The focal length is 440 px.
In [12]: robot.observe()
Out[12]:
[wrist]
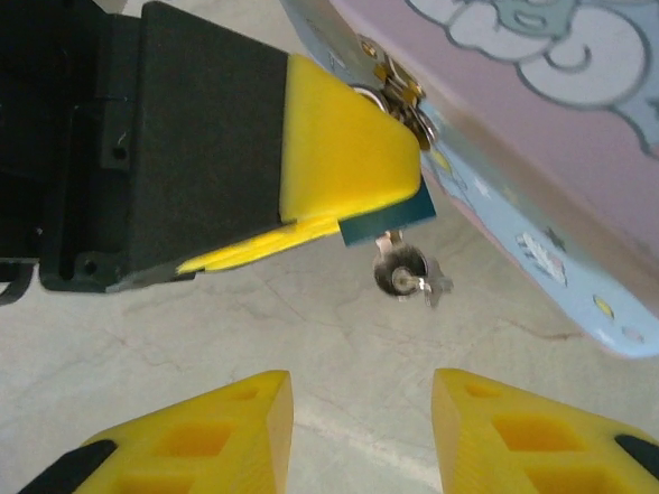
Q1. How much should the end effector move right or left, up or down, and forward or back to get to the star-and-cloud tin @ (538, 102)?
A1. 31 millimetres right, then 58 millimetres up, then 11 millimetres forward

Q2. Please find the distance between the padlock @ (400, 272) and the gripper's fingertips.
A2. 35 millimetres

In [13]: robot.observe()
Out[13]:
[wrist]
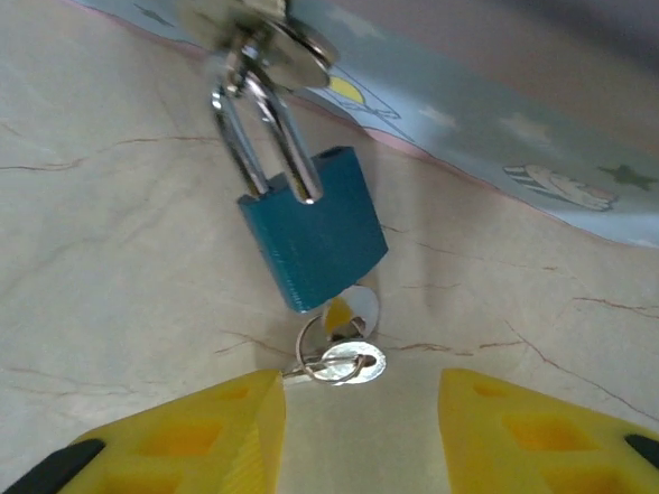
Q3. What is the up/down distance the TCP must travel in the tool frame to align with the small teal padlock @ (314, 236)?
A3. 34 millimetres up

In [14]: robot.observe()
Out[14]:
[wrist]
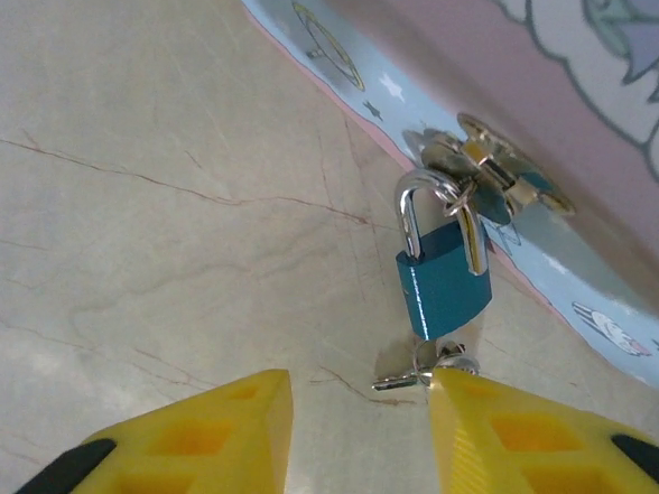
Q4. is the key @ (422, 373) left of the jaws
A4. nope

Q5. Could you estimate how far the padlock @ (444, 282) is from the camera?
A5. 116 millimetres

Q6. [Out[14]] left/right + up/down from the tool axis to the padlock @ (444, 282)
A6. 22 millimetres right, then 8 millimetres up

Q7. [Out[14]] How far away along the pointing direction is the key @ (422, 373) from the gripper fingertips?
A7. 29 millimetres

